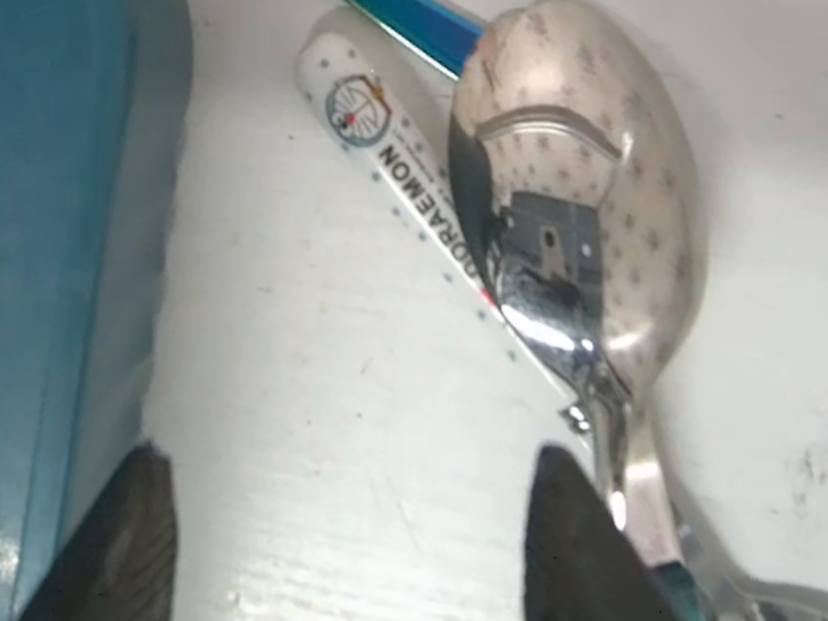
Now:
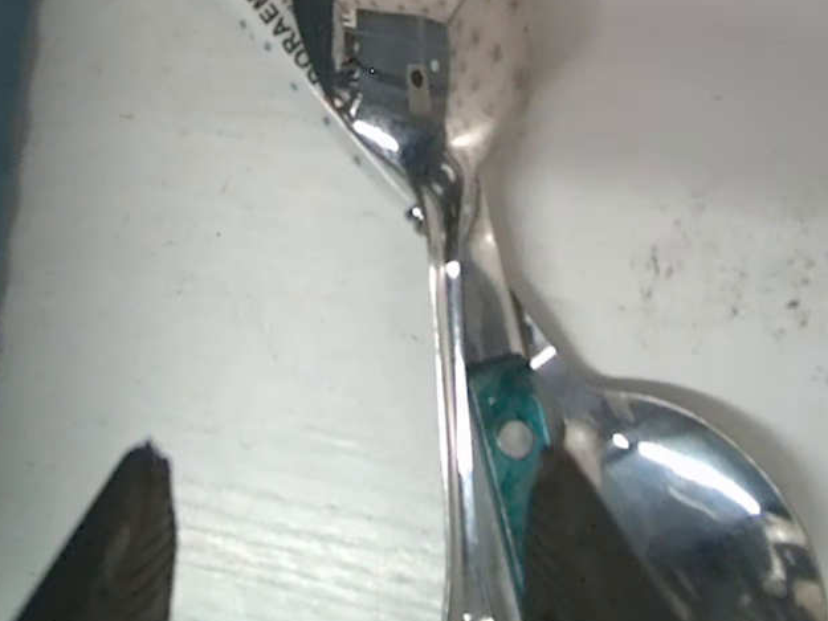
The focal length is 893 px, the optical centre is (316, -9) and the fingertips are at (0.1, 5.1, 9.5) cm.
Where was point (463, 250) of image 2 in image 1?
[621, 451]
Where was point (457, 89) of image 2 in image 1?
[613, 279]
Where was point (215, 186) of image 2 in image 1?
[356, 365]
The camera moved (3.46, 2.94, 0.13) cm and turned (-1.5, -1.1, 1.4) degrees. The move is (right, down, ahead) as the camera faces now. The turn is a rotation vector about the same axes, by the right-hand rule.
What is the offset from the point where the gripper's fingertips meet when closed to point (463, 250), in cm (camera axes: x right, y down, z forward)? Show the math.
Match in image 1: (621, 451)
Lens distortion: small
Without the rotation = (621, 451) rotated by (1.5, 1.1, -1.4) degrees = (647, 417)
Shift in x = 647 − 463 = 184 px
Pixels from centre = 647 − 316 = 331 px
Depth = (focal length × move right − pixels from centre × move ahead) / shift = (893 × 3.46 − 331 × 0.13) / 184 = (3089.78 − 43.03) / 184 = 3046.75 / 184 = 16.6 cm
Right of the camera ≈ 2.7 cm
Down from the camera ≈ 4.5 cm
From the fingertips = (right, down, depth) − fingertips = (2.7, 4.5, 16.6) − (0.1, 5.1, 9.5) = (2.6, -0.6, 7.1) cm
If I closed now, would that point be between the fingertips? no
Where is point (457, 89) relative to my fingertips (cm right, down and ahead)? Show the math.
Match in image 1: (613, 279)
Lens distortion: small
Without the rotation = (613, 279) rotated by (1.5, 1.1, -1.4) degrees = (636, 248)
Shift in x = 636 − 457 = 179 px
Pixels from centre = 636 − 316 = 320 px
Depth = (focal length × move right − pixels from centre × move ahead) / shift = (893 × 3.46 − 320 × 0.13) / 179 = (3089.78 − 41.6) / 179 = 3048.18 / 179 = 17.0 cm
Right of the camera ≈ 2.7 cm
Down from the camera ≈ 1.7 cm
From the fingertips = (right, down, depth) − fingertips = (2.7, 1.7, 17.0) − (0.1, 5.1, 9.5) = (2.6, -3.4, 7.5) cm
If I closed now, would that point be between the fingertips? no
